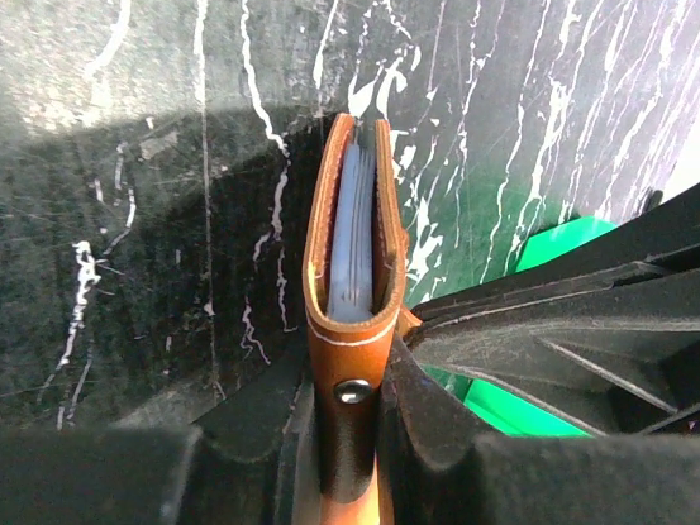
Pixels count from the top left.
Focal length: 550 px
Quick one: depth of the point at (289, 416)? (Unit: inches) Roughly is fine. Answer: approx. 3 inches
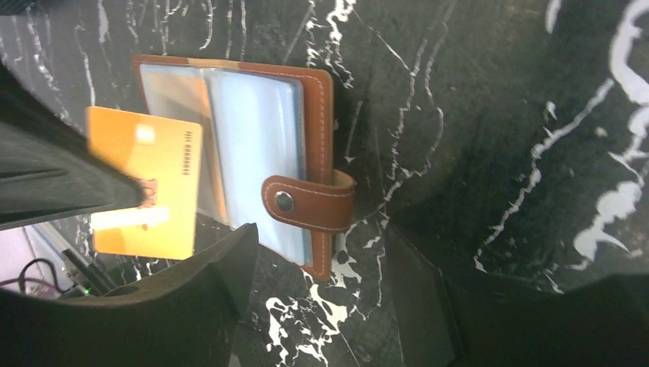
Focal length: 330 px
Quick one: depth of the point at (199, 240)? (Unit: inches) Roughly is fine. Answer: approx. 10 inches
